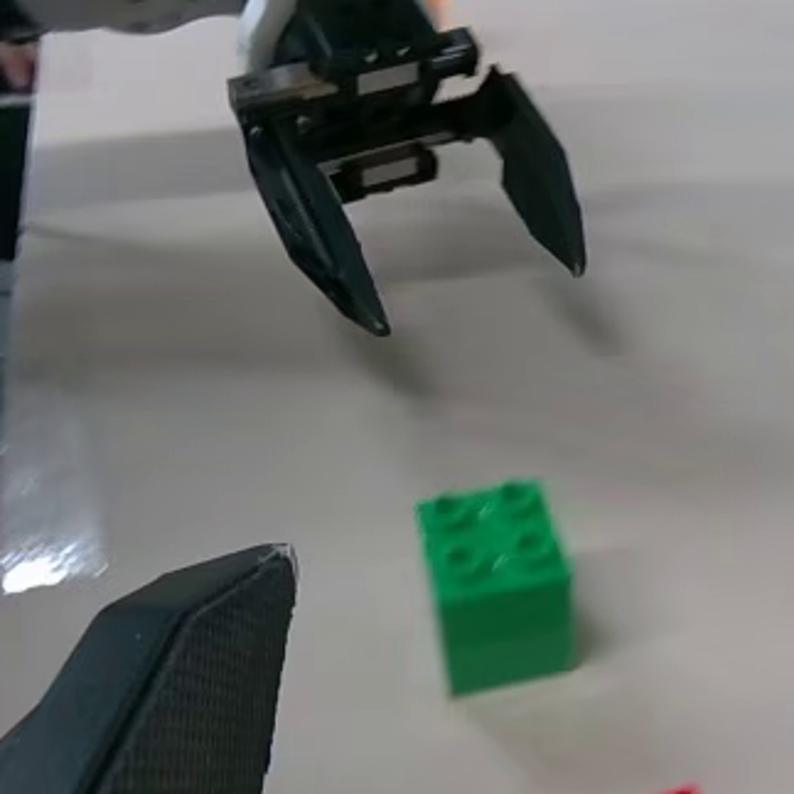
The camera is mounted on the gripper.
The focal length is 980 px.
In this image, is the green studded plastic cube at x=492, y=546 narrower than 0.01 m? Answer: Nope
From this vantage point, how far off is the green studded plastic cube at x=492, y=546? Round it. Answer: Approx. 21 cm
